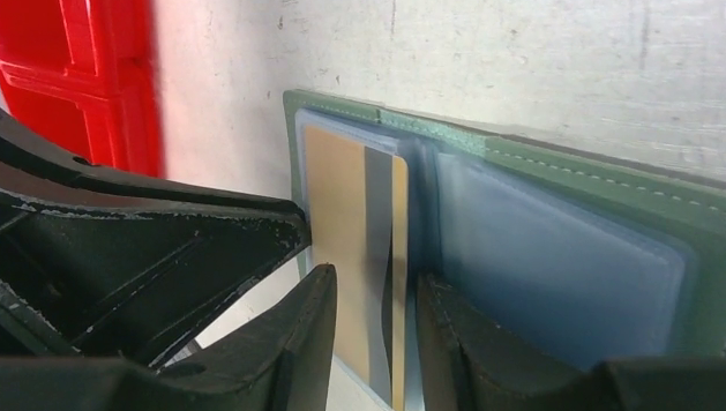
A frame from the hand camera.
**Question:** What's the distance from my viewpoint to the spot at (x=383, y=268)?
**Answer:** 15.4cm

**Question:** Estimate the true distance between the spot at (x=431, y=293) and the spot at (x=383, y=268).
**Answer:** 4.0cm

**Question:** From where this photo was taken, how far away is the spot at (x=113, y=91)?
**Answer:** 32.2cm

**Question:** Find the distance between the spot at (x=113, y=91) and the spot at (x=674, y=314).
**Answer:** 32.9cm

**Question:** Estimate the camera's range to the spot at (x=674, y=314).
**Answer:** 9.2cm

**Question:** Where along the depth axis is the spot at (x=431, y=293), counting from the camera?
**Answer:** 11.6cm

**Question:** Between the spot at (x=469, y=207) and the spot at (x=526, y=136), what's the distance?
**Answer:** 2.7cm

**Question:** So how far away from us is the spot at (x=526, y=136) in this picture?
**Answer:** 11.0cm

